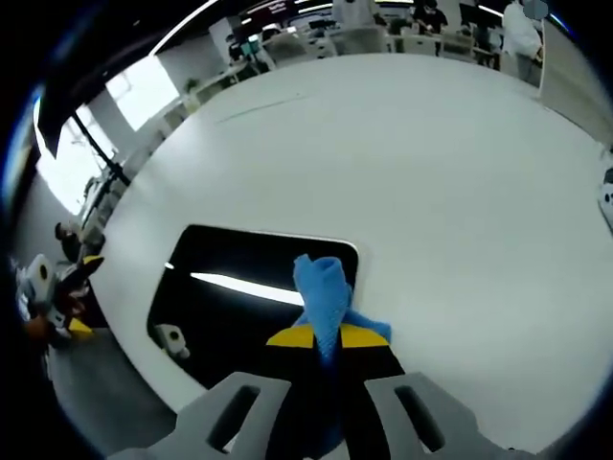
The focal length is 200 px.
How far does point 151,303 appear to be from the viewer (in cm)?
18.5

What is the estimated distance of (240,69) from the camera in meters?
2.66

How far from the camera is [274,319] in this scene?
0.14m

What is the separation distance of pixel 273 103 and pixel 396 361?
0.53 m

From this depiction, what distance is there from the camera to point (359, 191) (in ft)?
0.64

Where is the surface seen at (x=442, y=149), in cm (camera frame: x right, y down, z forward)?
(15.8, -10.5, 20.0)

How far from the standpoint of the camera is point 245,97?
1.819ft

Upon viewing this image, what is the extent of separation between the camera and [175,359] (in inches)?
5.48

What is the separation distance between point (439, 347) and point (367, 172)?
17.9 cm

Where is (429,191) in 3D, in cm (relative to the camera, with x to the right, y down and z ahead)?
(11.2, -4.3, 17.5)

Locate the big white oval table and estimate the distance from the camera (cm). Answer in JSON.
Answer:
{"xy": [431, 153], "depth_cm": 20.0}

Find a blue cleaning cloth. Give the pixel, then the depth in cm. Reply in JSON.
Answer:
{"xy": [325, 297], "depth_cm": 10.6}

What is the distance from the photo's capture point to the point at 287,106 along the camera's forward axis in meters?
0.37

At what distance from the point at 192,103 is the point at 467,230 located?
13.595 ft

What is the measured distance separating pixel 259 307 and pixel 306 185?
136mm

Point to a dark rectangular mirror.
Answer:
(230,288)

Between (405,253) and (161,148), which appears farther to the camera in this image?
(161,148)

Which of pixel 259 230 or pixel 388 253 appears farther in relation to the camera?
pixel 259 230

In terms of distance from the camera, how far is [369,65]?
475 millimetres

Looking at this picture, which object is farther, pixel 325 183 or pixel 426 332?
pixel 325 183
